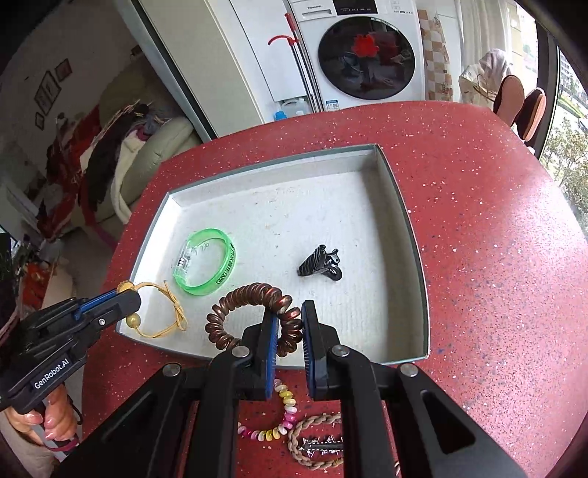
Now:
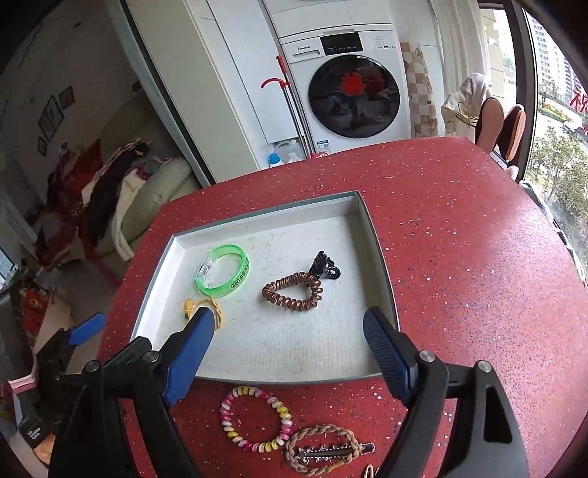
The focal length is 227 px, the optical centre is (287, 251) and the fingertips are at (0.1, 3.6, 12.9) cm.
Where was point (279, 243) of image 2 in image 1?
[286, 199]
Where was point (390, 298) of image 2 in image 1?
[417, 268]
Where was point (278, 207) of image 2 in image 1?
[285, 158]
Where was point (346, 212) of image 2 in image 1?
[362, 167]
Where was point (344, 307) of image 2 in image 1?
[361, 275]
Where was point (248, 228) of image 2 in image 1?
[251, 182]
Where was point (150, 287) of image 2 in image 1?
[142, 248]
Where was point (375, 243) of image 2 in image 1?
[399, 202]
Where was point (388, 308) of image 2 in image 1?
[413, 279]
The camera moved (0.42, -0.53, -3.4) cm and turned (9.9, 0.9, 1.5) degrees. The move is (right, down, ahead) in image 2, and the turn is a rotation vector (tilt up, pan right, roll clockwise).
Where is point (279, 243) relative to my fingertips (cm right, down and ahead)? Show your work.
In image 1: (286, 199)
Lens distortion: small
Without the rotation = (286, 199) rotated by (-9.9, -0.9, -1.5) degrees = (282, 239)
Parallax in y = 239 - 243 = -4 px, too small to triangulate
Estimated depth: about 29.2 cm
Right of the camera = (x - centre x) * depth / focal length = (279 - 287) * 29.2 / 227 = -1.0 cm
Down from the camera = (y - centre y) * depth / focal length = (243 - 251) * 29.2 / 227 = -1.0 cm
From the fingertips = (right, down, depth) - fingertips = (-1.0, -1.0, 29.2) - (0.1, 3.6, 12.9) = (-1.1, -4.6, 16.3) cm
Between the fingers? no
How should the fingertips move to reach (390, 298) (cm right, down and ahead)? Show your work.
In image 1: (417, 268)
Lens distortion: too large to triangulate
Estimated depth: about 17.0 cm
Right of the camera: about 8.4 cm
Down from the camera: about 3.9 cm
From the fingertips = (right, down, depth) - fingertips = (8.4, 3.9, 17.0) - (0.1, 3.6, 12.9) = (8.3, 0.3, 4.1) cm
Between the fingers? no
